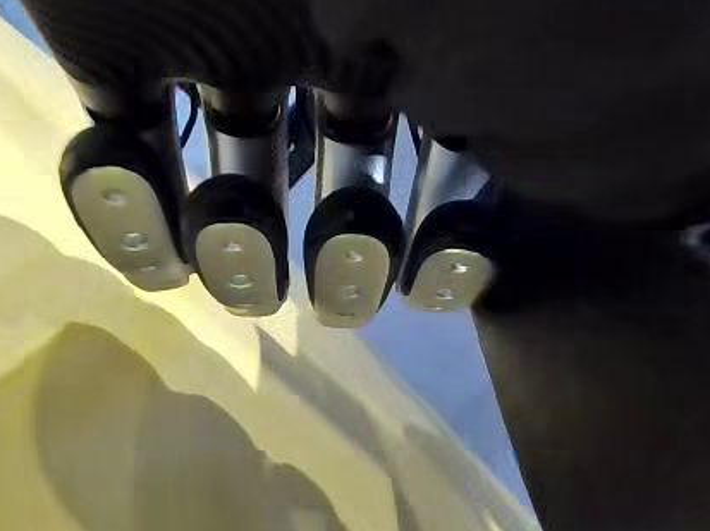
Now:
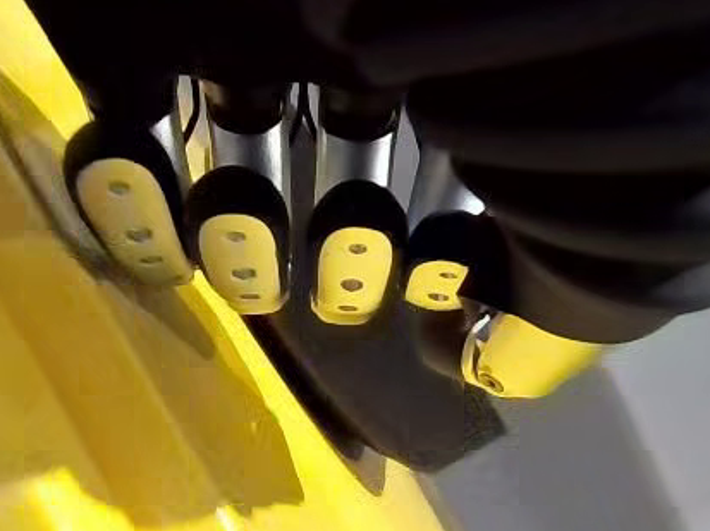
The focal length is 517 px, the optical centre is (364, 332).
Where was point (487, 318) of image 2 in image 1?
moved
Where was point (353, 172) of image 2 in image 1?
on the gripper
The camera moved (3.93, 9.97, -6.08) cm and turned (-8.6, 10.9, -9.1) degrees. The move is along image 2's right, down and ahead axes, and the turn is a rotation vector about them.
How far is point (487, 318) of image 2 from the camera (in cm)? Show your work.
Same point in image 1: it moved, so can't triangulate
Estimated depth ~ 9.7 cm
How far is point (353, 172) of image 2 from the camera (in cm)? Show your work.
Same point in image 1: it moves with the camera, so can't triangulate
Estimated depth ~ 11.1 cm
